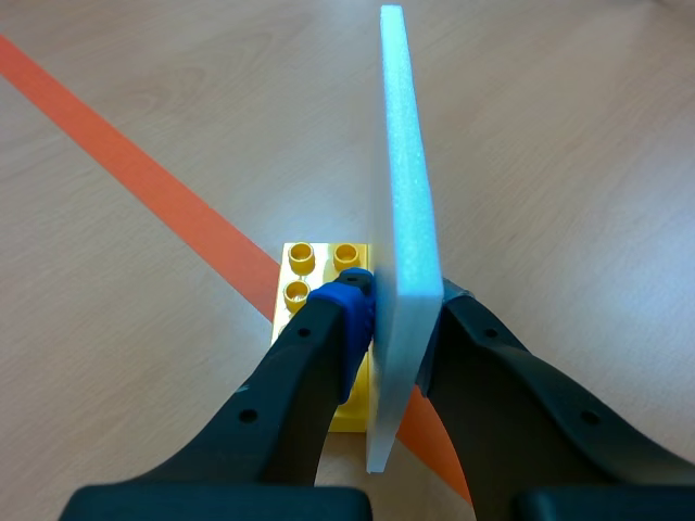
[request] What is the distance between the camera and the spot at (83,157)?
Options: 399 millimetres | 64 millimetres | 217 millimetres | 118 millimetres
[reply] 217 millimetres
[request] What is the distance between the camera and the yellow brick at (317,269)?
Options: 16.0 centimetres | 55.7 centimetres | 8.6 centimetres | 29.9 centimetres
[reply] 16.0 centimetres
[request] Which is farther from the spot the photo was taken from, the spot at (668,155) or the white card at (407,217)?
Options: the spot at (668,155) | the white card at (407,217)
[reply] the spot at (668,155)
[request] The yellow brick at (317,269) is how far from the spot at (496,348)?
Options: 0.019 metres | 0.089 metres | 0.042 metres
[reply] 0.089 metres
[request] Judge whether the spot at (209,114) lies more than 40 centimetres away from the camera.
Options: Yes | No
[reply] No
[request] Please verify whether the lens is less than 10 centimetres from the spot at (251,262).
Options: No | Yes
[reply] No
